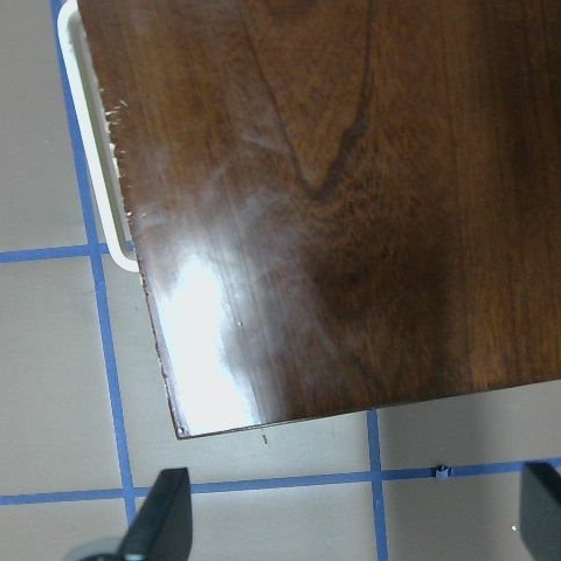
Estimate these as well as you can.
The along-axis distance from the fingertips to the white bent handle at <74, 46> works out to 0.182 m.
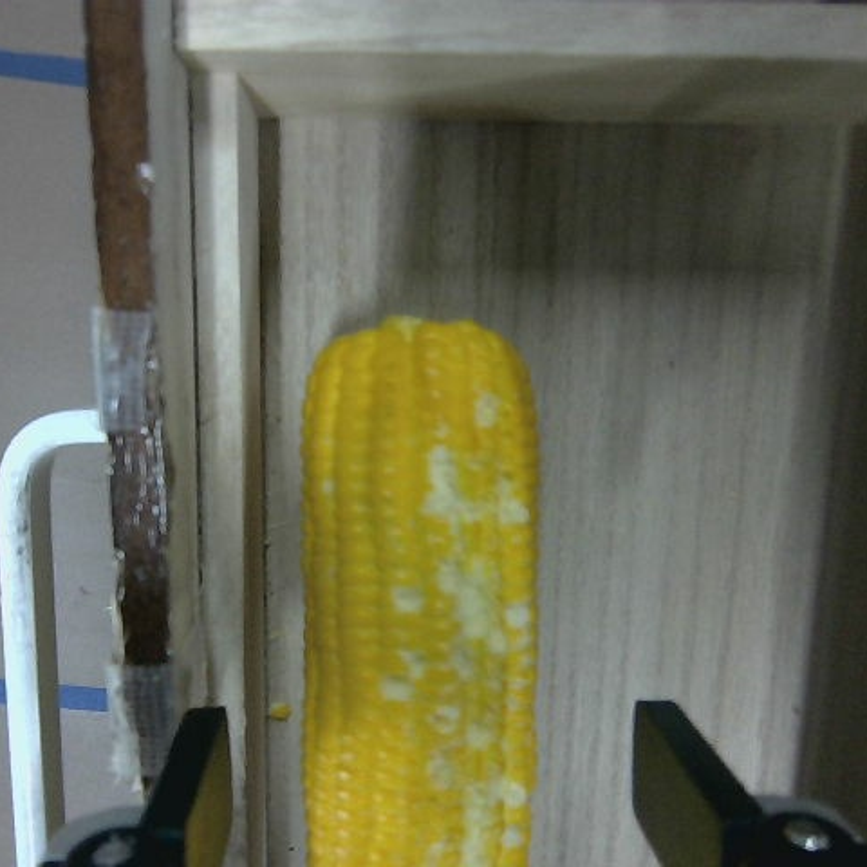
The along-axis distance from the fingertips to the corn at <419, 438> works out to 0.016 m.
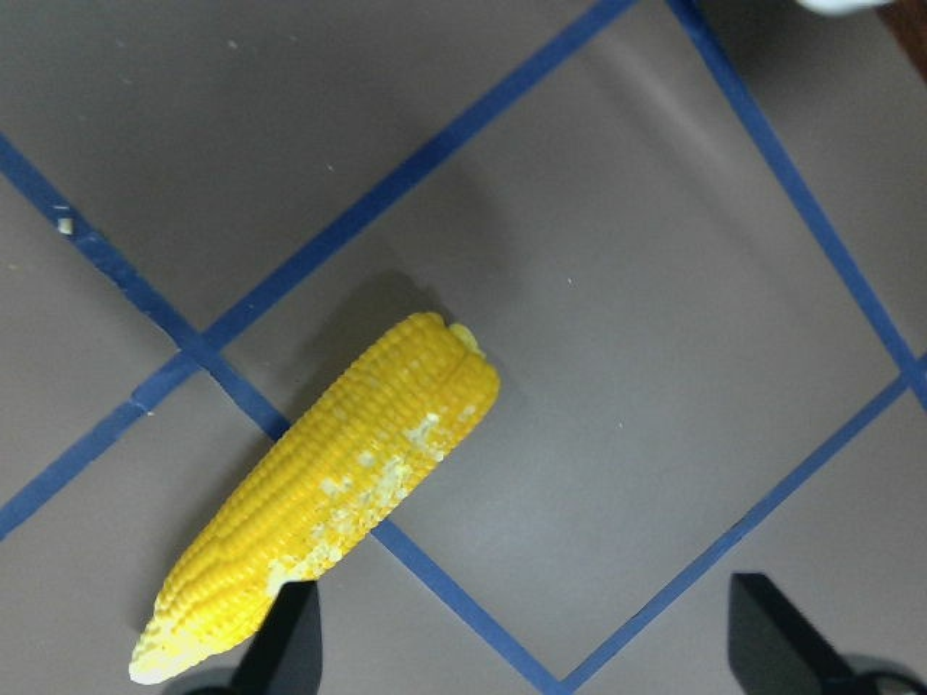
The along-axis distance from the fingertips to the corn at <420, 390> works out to 0.086 m.
